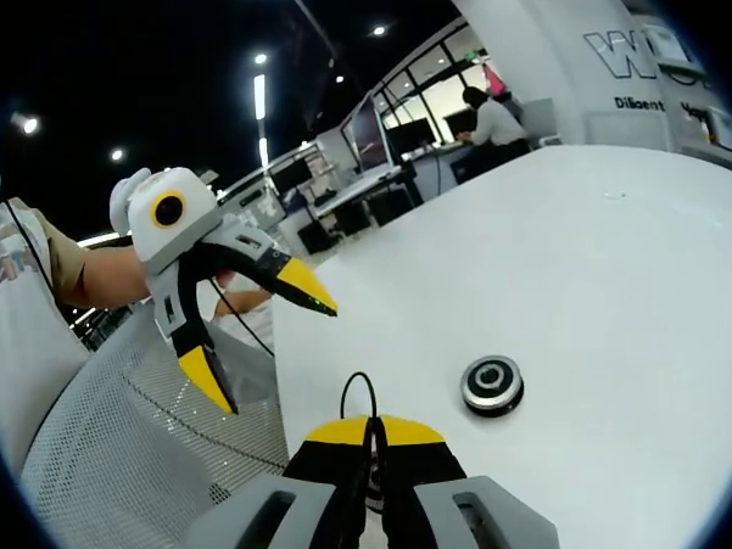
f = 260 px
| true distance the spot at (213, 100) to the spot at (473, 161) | 2.92 metres. |
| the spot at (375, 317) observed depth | 0.30 metres. |
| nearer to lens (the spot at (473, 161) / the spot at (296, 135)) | The spot at (473, 161). |
